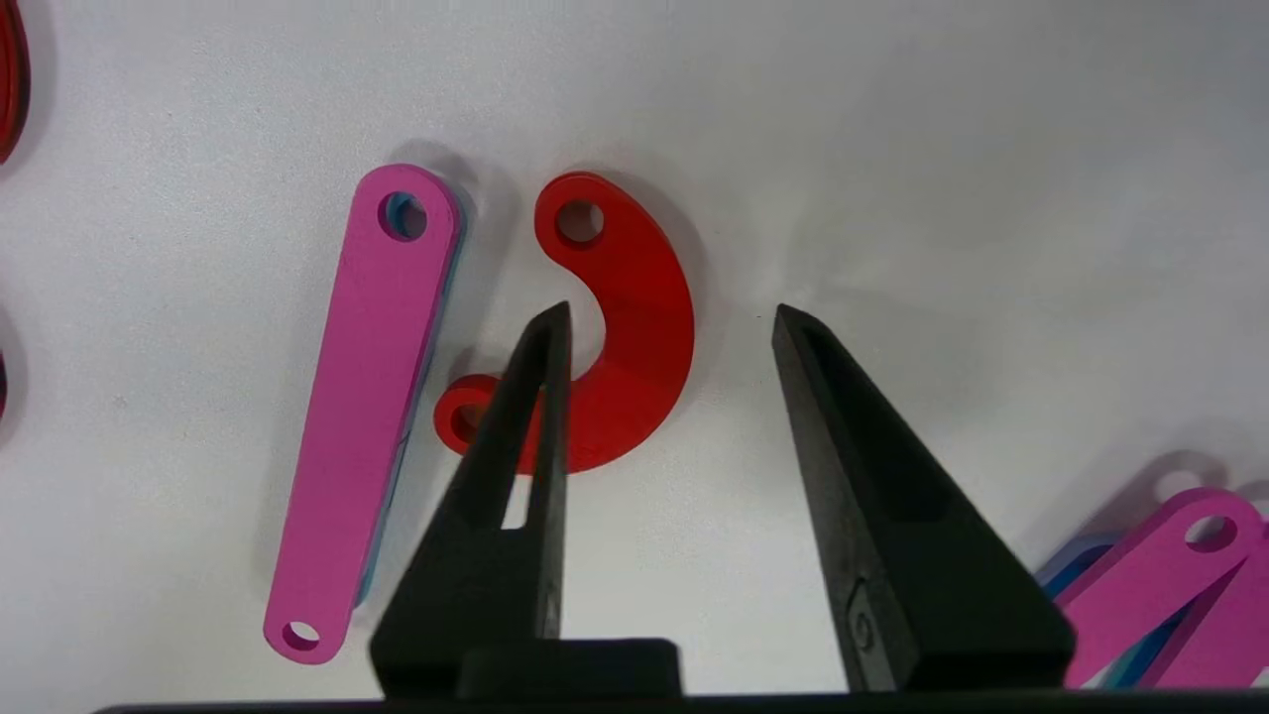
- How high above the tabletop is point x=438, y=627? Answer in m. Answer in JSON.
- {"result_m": 0.080}
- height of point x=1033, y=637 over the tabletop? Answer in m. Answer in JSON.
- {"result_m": 0.079}
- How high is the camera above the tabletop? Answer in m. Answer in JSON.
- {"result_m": 0.131}
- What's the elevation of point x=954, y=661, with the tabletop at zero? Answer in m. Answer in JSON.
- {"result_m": 0.081}
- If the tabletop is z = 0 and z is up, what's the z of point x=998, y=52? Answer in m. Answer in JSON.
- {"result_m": 0.000}
